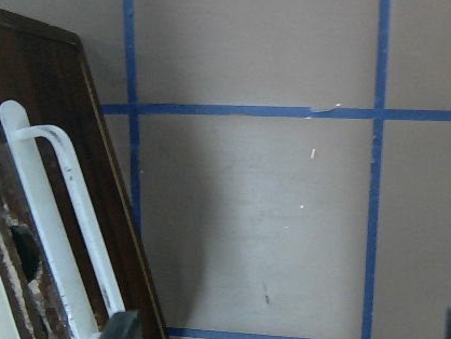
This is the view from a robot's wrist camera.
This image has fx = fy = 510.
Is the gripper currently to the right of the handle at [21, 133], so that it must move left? Yes.
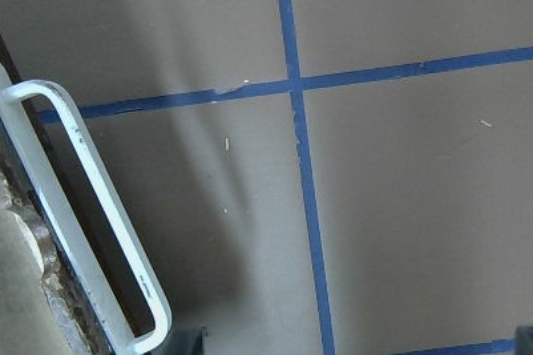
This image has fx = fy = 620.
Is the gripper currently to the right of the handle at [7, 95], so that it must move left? Yes.
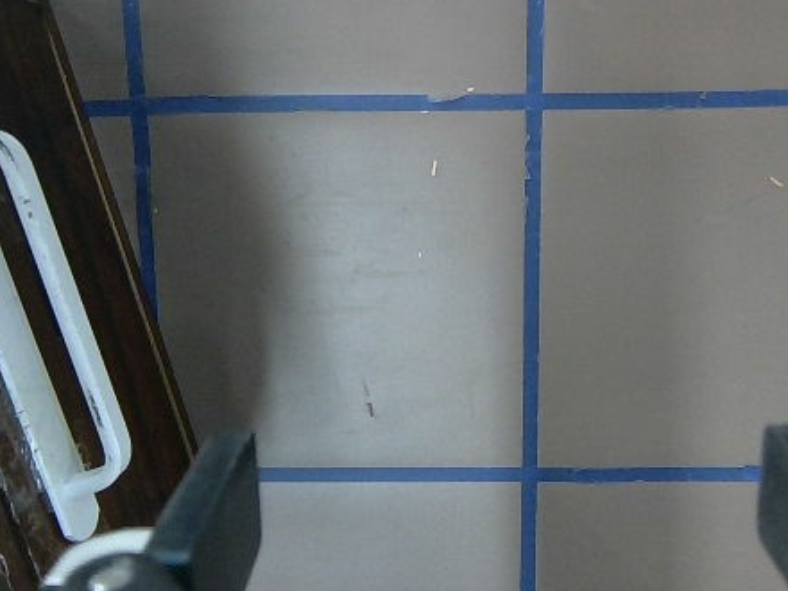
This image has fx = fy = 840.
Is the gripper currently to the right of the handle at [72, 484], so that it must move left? Yes.
